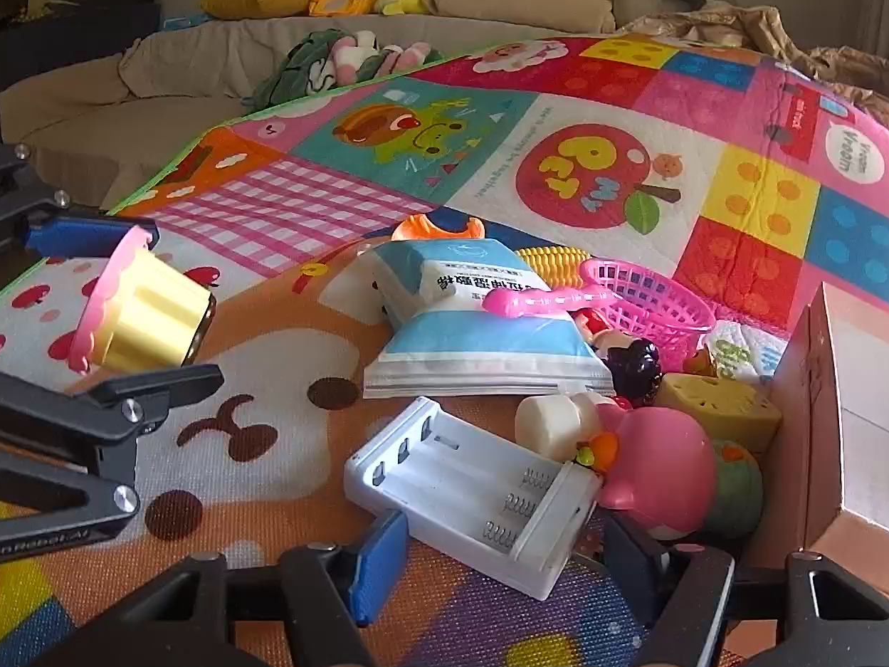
If the cup were nudged slightly rightward in the image, would it get farther sideways from the round toy? Answer: no
Were the two exactly the same model, which would appear bigger in this gripper's view, the cup or the pouch? Answer: the cup
For the cup and the pouch to be equally far from the camera by moving only the cup, should the cup go away from the camera or toward the camera? Answer: away from the camera
Does dragging the cup leftward take it away from the middle of the image? Answer: yes
Suppose someone pokes the round toy so it slides right in the picture; does it go toward the centre or away from the centre of the frame? Answer: away from the centre
